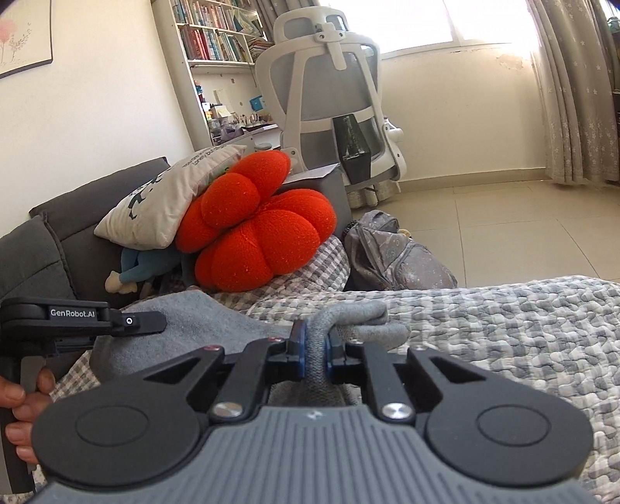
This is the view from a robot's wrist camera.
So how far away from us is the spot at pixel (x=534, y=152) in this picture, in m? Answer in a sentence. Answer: Along the camera's viewing axis, the spot at pixel (x=534, y=152) is 1.552 metres out.
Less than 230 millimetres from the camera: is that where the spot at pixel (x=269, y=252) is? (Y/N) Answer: N
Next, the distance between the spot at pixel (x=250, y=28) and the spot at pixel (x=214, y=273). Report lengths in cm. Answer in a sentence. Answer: From the spot at pixel (x=250, y=28) to the spot at pixel (x=214, y=273) it is 200.7 centimetres.
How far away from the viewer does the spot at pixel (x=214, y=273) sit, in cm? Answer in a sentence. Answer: Relative to the camera, the spot at pixel (x=214, y=273) sits at a depth of 58.1 centimetres.
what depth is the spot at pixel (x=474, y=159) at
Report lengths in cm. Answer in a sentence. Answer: The spot at pixel (x=474, y=159) has a depth from the camera of 181.6 centimetres.
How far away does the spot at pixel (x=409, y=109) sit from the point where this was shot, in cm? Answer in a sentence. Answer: Looking through the camera, the spot at pixel (x=409, y=109) is about 185.0 centimetres away.
